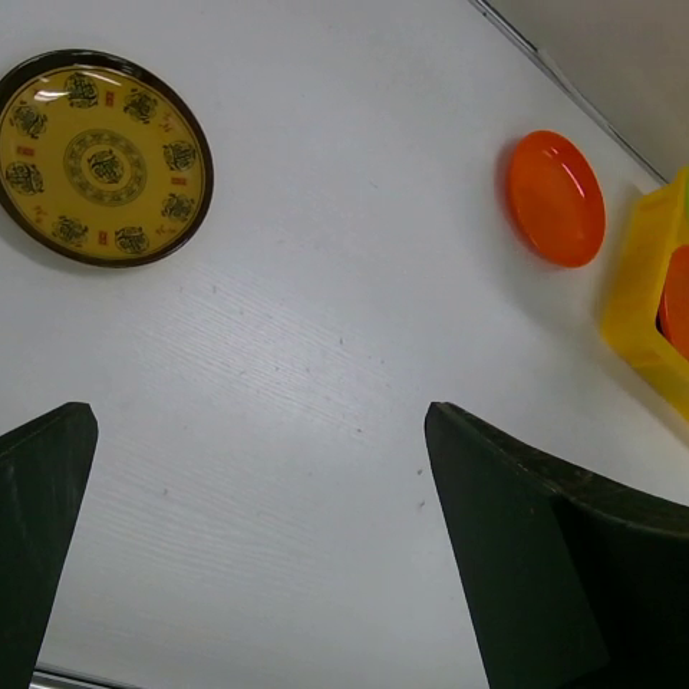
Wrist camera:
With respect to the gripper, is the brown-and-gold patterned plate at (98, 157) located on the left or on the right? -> left
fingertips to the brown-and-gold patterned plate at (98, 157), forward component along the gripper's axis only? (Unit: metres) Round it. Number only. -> 0.26
